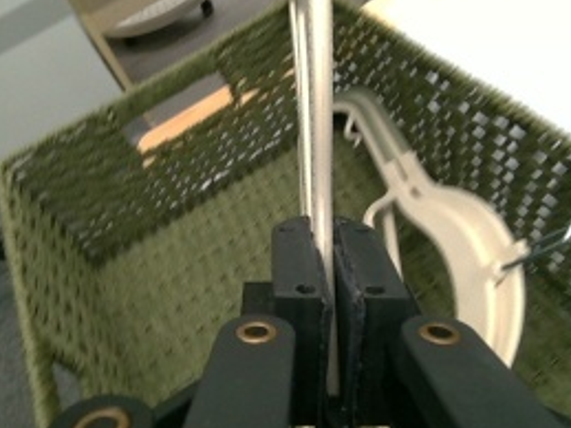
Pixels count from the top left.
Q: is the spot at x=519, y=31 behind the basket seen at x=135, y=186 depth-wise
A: yes
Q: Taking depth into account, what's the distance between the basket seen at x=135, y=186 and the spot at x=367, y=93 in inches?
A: 7.4 inches
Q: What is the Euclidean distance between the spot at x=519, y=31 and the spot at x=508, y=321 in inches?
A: 13.2 inches or so.
